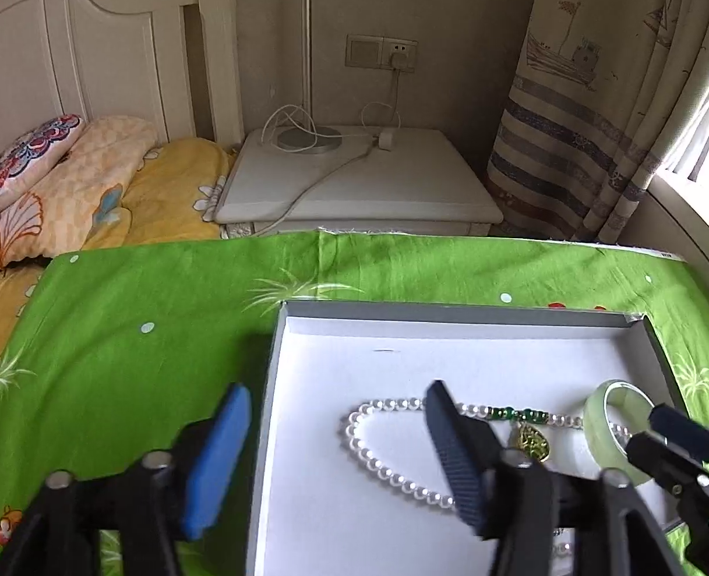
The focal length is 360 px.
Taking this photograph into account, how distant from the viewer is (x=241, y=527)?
146 millimetres

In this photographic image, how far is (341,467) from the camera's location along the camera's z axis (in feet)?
0.566

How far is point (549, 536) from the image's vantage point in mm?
48

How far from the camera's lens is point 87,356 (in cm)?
20.2

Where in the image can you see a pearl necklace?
[356, 442]

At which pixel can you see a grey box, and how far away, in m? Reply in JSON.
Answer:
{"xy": [455, 314], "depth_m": 0.225}

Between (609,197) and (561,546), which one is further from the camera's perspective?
(609,197)

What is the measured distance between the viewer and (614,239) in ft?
1.590

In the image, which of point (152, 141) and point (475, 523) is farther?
point (152, 141)

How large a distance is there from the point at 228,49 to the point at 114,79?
1.028 ft

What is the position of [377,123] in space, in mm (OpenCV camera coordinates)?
(64, -435, 882)

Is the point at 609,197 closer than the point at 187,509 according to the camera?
No

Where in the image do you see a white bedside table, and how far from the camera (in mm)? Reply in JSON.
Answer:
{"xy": [356, 191], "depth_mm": 636}

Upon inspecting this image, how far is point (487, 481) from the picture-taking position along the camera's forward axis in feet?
0.226

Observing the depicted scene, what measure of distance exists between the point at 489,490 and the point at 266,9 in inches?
36.48

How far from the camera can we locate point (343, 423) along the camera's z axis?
0.627ft

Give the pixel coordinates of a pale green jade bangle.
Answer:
(613, 401)

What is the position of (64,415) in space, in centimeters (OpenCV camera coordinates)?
(-19.1, 8.3, 16.9)

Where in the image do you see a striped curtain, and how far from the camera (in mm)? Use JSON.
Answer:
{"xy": [572, 151], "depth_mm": 583}

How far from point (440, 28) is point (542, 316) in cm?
81.6

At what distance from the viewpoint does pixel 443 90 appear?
2.703 ft

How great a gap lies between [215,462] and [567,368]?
0.791ft
